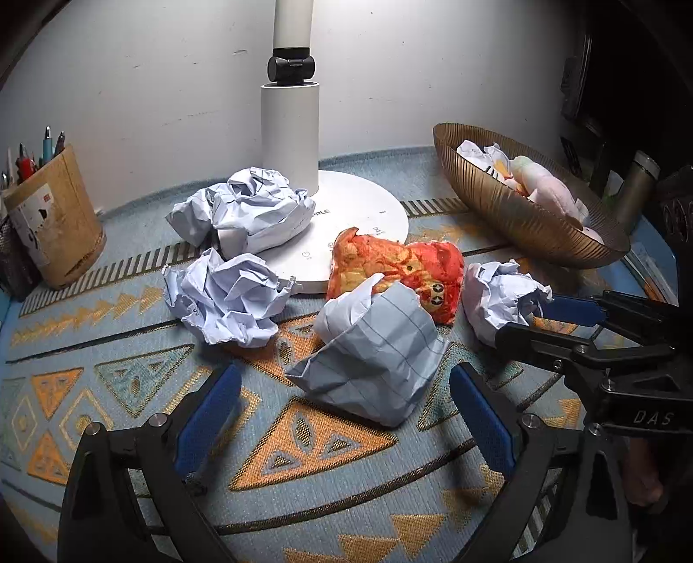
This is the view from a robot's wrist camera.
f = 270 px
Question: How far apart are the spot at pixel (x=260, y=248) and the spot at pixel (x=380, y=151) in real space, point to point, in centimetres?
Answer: Somewhere around 21.9 cm.

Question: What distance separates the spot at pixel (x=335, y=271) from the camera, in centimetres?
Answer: That's 15.5 cm.

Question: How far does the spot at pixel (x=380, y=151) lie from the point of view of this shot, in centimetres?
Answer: Depth: 29.5 cm.

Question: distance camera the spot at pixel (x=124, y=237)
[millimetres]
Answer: It's roughly 203 mm from the lens.

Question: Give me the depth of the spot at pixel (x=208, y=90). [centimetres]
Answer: 17.7 cm or so.

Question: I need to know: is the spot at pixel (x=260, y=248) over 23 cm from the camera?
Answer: no

